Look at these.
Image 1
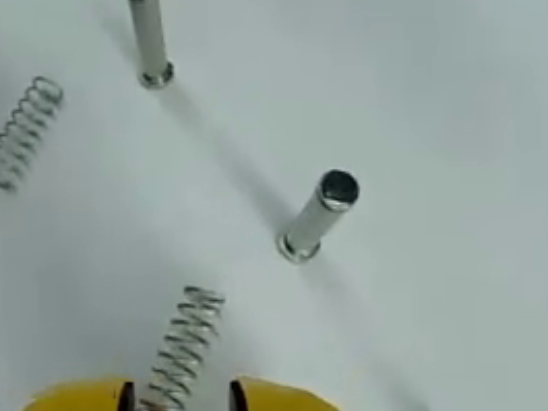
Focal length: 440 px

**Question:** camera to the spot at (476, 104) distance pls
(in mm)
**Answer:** I'd say 211 millimetres.

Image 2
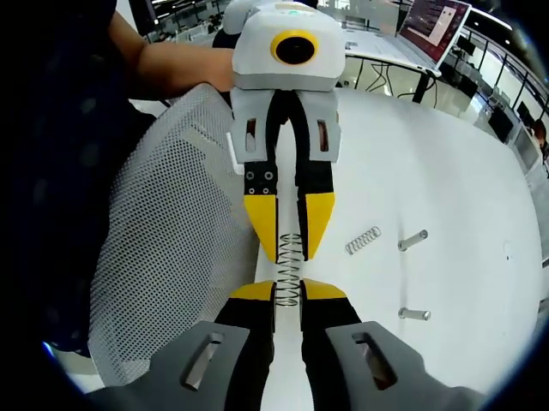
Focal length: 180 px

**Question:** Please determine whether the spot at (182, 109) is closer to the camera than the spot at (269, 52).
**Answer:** nope

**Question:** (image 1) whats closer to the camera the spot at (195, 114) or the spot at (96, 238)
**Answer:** Pretty sure it's the spot at (96, 238).

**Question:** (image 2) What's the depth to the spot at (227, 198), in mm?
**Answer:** Depth: 241 millimetres.

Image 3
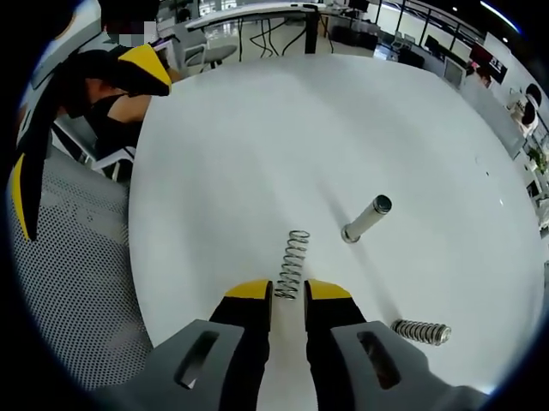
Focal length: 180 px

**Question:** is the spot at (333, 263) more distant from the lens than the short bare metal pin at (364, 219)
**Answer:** yep

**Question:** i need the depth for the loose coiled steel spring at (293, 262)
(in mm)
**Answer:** Roughly 133 millimetres from the viewpoint.

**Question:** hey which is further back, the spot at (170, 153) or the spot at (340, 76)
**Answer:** My answer is the spot at (340, 76).

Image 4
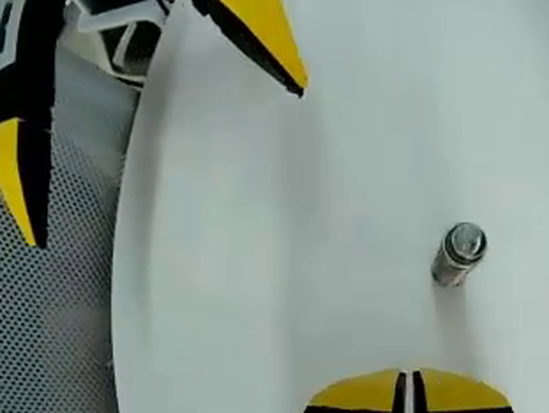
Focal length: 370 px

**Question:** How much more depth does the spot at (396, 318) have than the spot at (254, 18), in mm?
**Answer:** by 39 millimetres

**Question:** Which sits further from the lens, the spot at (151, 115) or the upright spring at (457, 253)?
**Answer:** the spot at (151, 115)

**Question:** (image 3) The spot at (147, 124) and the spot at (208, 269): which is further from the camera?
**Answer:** The farther one is the spot at (147, 124).

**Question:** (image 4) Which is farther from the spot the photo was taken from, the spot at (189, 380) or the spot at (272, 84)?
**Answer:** The spot at (272, 84) is deeper.

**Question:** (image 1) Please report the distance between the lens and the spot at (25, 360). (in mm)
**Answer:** It's 140 millimetres away.

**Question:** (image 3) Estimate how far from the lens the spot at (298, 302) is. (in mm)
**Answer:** 118 millimetres or so.

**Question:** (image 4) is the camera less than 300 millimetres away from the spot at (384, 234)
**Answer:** yep

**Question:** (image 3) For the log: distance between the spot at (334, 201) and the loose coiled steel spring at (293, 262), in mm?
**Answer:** It comes to 65 millimetres.

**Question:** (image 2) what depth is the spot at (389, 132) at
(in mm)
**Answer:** It's about 325 millimetres away.

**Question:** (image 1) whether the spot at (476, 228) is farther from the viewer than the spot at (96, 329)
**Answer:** yep

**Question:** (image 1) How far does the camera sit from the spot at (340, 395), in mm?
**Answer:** Estimated at 154 millimetres.

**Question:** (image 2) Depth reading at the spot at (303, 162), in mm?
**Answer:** I'd estimate 125 millimetres.

